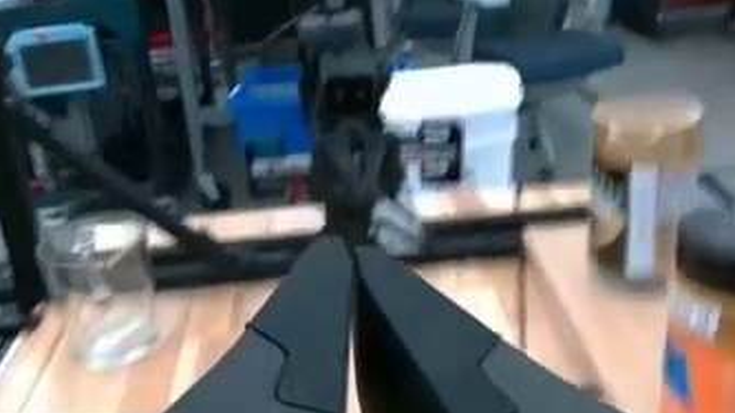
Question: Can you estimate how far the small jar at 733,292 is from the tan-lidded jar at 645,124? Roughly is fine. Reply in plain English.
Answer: About 158 mm apart.

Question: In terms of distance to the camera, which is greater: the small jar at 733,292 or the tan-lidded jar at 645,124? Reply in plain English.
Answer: The tan-lidded jar is more distant.

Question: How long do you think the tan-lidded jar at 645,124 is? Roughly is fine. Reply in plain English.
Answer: Roughly 113 mm.

